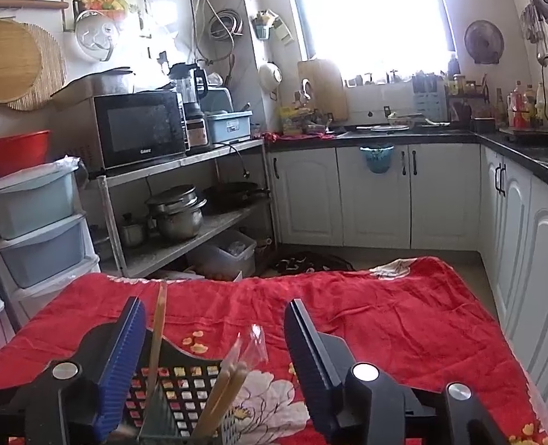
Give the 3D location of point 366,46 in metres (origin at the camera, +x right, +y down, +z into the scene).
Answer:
(0.721, -1.256, 2.144)

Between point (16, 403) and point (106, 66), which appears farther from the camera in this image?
point (106, 66)

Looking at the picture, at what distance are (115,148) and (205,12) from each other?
58.32 inches

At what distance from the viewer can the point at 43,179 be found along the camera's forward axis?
78.4 centimetres

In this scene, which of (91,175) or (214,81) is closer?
(91,175)

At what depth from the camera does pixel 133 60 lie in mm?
1502

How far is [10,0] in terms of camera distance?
813 millimetres

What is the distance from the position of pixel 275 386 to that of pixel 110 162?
947mm

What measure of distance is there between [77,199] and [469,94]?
2225 mm

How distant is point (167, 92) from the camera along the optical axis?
1.206m

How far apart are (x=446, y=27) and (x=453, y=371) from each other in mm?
2376

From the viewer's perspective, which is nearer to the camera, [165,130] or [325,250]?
[165,130]

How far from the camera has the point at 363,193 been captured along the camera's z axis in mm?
1850

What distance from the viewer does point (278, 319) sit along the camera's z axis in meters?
0.501

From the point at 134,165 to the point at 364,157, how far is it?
1.202 meters

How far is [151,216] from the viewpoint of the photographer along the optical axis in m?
1.483

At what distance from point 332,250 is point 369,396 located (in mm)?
2070

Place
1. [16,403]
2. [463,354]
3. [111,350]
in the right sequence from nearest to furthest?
[16,403], [111,350], [463,354]

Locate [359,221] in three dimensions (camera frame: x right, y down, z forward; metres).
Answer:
(0.502, -0.005, 1.921)

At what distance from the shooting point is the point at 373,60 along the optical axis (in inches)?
84.62

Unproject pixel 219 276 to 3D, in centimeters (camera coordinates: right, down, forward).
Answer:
(-25.9, 25.8, 157.6)

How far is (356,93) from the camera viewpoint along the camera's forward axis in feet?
7.295

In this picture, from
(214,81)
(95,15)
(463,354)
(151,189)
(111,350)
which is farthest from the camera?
(214,81)
